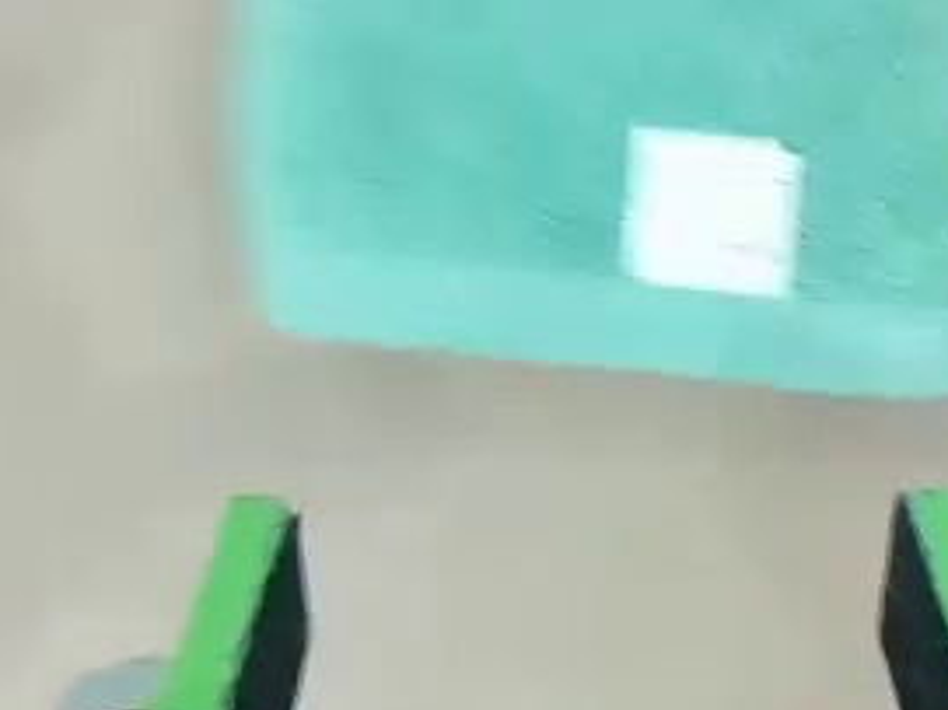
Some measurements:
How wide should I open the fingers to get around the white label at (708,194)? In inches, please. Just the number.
1.4
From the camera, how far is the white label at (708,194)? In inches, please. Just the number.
10.8
